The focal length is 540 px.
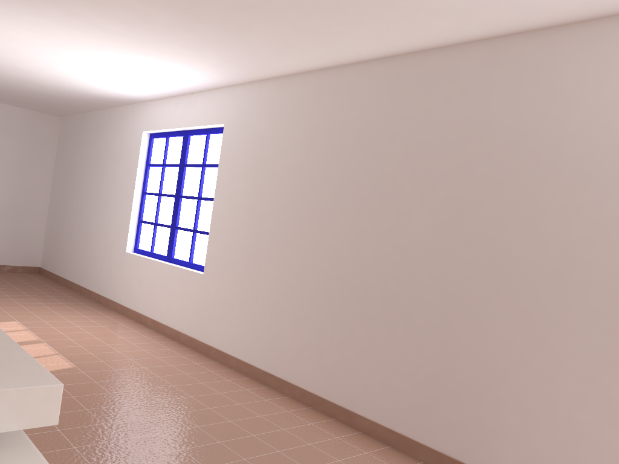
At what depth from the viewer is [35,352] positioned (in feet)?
13.9

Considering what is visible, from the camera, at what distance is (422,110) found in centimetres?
340

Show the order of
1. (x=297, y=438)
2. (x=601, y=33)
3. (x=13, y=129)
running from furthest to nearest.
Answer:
(x=13, y=129), (x=297, y=438), (x=601, y=33)

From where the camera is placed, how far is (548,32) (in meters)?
2.86

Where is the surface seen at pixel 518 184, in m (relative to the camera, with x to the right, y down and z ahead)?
(1.13, -0.26, 2.89)

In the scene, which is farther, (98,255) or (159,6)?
(98,255)

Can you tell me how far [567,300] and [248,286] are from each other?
103 inches

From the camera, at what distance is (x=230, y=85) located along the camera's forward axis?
5.01 meters

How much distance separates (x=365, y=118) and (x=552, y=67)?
1287mm

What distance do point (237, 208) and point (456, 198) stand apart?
2.19 meters

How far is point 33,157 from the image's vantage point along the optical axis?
829cm

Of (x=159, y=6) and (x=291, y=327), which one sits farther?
(x=291, y=327)

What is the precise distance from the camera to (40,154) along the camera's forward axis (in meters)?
8.34

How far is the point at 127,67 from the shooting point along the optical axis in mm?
4899

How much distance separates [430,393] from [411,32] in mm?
2138

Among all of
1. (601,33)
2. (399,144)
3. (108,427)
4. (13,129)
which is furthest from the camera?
(13,129)

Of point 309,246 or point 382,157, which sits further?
point 309,246

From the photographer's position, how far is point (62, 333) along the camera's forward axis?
16.2 ft

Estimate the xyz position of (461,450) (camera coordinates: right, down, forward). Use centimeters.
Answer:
(84, 121, 298)

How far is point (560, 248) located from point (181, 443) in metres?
2.25

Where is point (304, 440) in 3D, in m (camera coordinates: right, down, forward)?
(-0.03, 1.25, 3.22)

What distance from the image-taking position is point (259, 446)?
3030 mm

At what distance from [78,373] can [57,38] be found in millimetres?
2627
